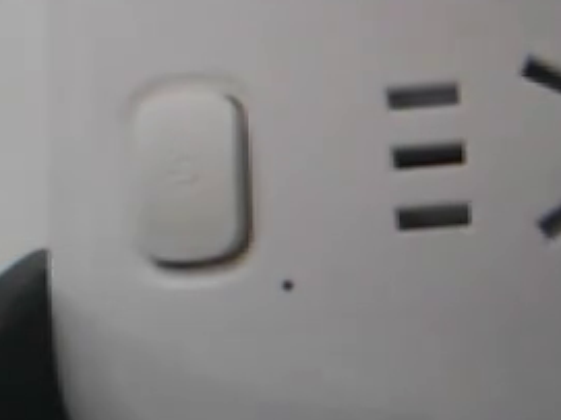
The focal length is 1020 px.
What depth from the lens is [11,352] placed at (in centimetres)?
10.4

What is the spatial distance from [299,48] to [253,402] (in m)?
0.03

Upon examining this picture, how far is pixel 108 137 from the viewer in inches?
4.13

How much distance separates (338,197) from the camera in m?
0.10

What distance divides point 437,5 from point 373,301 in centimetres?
3.0

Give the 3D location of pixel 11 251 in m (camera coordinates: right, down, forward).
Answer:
(-0.036, 0.005, 0.144)

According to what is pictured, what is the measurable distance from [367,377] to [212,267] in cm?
1.9

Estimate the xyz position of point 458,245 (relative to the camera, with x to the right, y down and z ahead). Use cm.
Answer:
(1.7, 0.3, 9.8)

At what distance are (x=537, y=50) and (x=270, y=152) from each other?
0.03 m

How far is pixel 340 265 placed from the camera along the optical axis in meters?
0.10

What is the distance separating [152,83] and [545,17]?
4.0 cm

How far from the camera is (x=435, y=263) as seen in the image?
0.322ft

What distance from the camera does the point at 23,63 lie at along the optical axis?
14.6 cm

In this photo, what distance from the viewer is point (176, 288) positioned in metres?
0.10

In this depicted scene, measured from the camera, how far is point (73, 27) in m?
0.11

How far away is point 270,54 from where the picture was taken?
0.334 feet

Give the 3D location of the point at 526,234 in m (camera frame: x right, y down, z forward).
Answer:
(0.024, 0.002, 0.097)

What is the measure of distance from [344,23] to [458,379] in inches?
1.43
